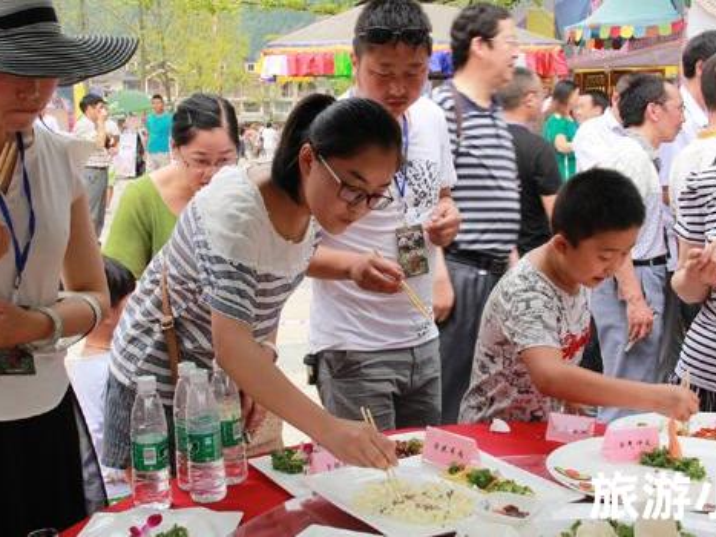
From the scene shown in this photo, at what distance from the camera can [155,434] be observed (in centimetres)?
144

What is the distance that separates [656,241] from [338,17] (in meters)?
5.40

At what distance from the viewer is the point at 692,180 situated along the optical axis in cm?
219

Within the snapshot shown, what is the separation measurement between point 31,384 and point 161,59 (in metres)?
19.5

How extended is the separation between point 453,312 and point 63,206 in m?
1.36

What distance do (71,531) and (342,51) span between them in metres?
6.56

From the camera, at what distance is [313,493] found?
145 centimetres

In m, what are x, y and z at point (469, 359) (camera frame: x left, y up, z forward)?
(-0.34, -0.28, 2.70)

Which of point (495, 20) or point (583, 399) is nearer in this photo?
point (583, 399)

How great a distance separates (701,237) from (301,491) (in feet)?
4.04

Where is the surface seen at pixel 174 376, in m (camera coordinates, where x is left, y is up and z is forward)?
(0.34, -0.20, 1.65)

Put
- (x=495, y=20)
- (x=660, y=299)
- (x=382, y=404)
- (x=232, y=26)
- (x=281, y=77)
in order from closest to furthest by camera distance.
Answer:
1. (x=382, y=404)
2. (x=495, y=20)
3. (x=660, y=299)
4. (x=281, y=77)
5. (x=232, y=26)

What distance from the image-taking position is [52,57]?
4.71 ft

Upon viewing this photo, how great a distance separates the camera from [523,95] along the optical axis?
12.1ft

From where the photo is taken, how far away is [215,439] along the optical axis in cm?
142

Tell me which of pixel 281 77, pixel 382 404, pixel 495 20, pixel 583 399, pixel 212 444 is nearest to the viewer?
pixel 212 444

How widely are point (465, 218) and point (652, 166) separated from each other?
3.45 ft

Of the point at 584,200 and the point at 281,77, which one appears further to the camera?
the point at 281,77

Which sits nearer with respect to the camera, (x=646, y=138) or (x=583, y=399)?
(x=583, y=399)

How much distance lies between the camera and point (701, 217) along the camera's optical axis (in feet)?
7.05

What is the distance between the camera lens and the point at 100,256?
174 cm

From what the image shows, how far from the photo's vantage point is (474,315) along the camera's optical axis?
2.67 meters

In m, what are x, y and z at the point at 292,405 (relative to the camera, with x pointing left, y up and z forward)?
(0.10, -0.22, 1.42)
